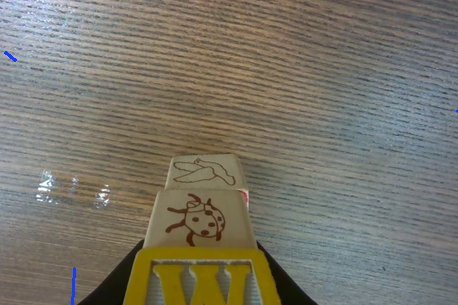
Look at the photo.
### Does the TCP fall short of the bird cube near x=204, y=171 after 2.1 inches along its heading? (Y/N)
N

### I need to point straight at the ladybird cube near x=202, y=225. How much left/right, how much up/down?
right 0.0 inches / up 0.9 inches

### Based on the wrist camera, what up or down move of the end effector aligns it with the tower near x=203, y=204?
up 0.9 inches

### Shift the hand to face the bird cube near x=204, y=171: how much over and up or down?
right 0.1 inches / up 0.8 inches

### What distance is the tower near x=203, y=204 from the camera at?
3.3 inches

